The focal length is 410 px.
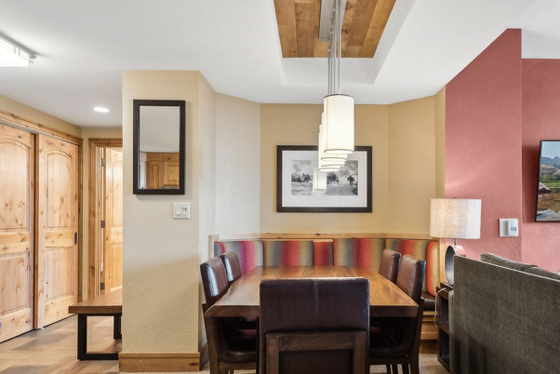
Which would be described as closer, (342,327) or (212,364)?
(342,327)

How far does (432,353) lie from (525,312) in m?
1.81

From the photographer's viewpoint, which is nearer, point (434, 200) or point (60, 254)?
point (434, 200)

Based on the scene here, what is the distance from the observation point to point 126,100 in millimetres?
3410

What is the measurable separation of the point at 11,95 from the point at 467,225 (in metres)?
4.27

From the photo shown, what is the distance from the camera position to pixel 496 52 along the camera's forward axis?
331 cm

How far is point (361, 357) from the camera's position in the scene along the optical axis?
5.04 ft

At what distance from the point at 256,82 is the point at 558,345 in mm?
2918

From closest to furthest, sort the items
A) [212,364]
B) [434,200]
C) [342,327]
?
[342,327] → [212,364] → [434,200]

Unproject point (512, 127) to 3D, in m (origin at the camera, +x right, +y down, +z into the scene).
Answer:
(1.96, -0.49, 3.28)

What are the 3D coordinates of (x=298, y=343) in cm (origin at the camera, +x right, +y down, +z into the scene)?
(8, 61, 155)

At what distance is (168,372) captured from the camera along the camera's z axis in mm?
3136

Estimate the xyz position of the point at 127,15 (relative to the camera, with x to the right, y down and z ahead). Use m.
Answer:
(-0.84, -0.96, 2.48)

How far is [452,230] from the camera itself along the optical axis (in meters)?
3.00

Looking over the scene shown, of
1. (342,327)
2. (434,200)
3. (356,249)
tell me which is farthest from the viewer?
(356,249)

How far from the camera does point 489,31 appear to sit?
7.79 feet

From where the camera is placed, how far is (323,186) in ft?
13.3

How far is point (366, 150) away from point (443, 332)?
6.22ft

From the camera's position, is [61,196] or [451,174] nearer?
[451,174]

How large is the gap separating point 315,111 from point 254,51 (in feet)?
4.59

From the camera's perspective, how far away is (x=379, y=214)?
13.3 feet

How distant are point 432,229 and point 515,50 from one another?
164 cm

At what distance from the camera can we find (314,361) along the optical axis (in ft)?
5.16
